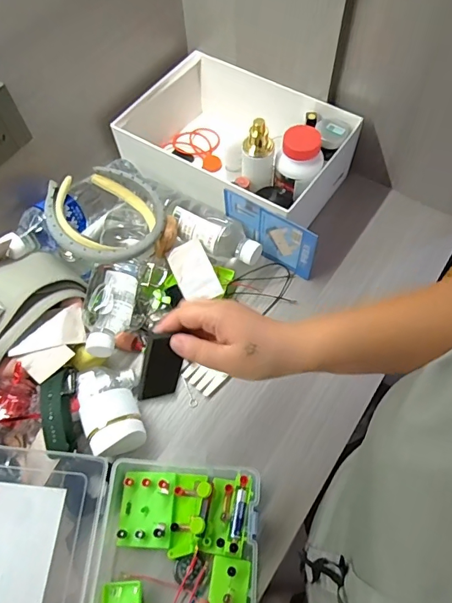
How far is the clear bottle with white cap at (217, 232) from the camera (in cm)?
61.1
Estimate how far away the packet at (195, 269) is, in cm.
58.1
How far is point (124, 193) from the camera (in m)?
0.562
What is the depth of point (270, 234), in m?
0.593
